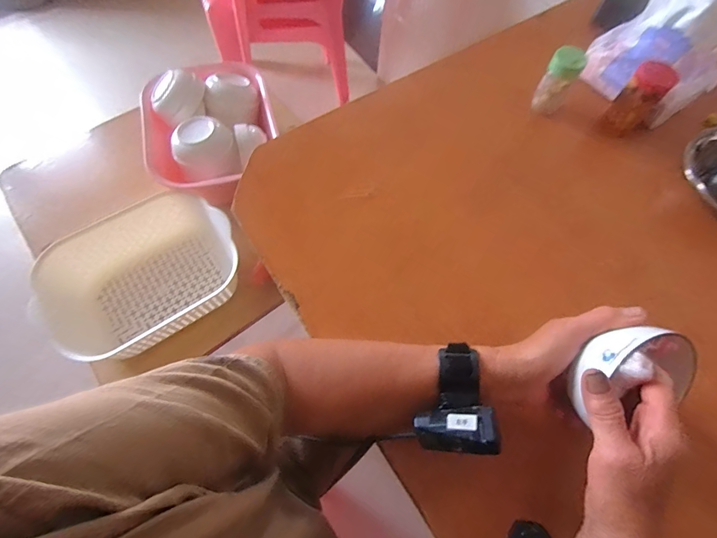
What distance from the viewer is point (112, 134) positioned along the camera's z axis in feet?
2.613

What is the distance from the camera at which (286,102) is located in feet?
5.049

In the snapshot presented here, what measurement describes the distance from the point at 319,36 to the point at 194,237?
819mm

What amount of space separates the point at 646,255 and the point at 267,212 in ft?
1.579

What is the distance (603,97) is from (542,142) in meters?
0.132

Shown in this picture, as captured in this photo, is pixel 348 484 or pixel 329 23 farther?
pixel 329 23

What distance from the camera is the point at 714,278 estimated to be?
47.3 cm

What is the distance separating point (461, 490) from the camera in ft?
1.237

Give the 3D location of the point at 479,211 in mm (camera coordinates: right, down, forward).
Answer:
(157, -75, 495)

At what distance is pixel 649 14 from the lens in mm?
527

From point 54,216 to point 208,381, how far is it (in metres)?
0.676

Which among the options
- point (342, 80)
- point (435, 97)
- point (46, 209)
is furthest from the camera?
point (342, 80)

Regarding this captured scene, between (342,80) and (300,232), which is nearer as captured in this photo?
(300,232)

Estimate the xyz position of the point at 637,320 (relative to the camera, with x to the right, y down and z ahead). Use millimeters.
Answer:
(241, 44, 328)

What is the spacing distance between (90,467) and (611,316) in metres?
0.385

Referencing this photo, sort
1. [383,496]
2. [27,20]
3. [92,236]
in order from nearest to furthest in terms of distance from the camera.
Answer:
[92,236] < [383,496] < [27,20]

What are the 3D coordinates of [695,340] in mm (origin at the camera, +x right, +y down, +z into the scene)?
(395, 84, 445)

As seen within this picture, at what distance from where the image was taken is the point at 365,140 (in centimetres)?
52.6

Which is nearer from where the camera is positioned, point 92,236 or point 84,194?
point 92,236

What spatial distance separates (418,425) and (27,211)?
82.3cm

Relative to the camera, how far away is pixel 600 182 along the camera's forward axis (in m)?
0.526

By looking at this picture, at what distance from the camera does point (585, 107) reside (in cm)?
56.7

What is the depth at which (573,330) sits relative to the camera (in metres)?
0.336
